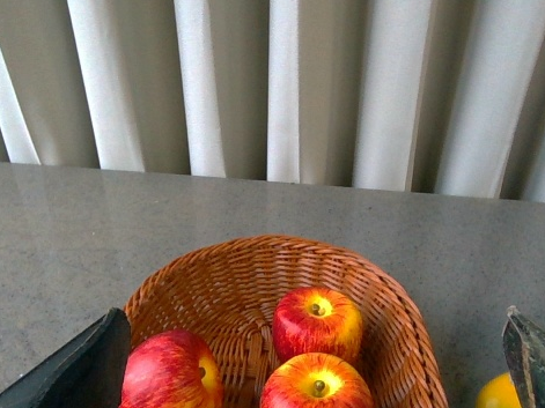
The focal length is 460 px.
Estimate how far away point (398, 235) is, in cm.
58.4
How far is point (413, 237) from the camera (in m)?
0.58
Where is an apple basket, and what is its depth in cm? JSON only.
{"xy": [220, 291], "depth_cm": 43.5}
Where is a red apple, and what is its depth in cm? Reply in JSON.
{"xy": [315, 319], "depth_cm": 33.3}
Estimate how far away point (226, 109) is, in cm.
64.8
